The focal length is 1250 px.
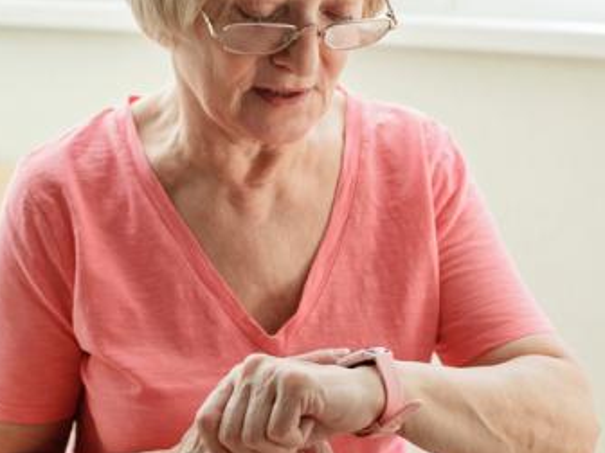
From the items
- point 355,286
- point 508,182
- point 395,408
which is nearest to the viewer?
point 395,408

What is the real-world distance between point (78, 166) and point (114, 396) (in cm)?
24

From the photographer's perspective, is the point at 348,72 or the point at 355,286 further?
the point at 348,72

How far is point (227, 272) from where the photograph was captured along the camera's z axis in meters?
1.30

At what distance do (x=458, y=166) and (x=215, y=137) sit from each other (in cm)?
27

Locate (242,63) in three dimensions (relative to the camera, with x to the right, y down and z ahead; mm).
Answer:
(-59, -159, 1218)

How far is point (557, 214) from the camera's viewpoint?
1.95m

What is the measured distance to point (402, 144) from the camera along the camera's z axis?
1.37 m

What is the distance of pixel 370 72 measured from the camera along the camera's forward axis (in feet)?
6.63

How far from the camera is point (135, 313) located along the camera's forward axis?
50.0 inches

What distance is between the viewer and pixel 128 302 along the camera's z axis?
1.27m

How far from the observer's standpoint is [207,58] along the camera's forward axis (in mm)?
1231

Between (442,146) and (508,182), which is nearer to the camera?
(442,146)

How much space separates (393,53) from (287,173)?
700mm

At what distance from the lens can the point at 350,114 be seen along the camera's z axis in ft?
4.58

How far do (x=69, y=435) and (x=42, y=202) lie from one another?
0.26 meters

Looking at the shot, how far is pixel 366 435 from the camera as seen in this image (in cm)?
112

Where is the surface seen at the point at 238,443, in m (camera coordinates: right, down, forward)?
(-0.05, 0.18, 1.04)

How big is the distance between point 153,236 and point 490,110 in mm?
828

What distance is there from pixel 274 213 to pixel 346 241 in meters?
0.08

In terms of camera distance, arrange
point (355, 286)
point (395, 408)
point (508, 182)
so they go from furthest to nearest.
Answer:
1. point (508, 182)
2. point (355, 286)
3. point (395, 408)

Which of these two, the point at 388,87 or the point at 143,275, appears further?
the point at 388,87

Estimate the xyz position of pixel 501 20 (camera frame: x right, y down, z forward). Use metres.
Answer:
(0.32, -0.33, 2.00)
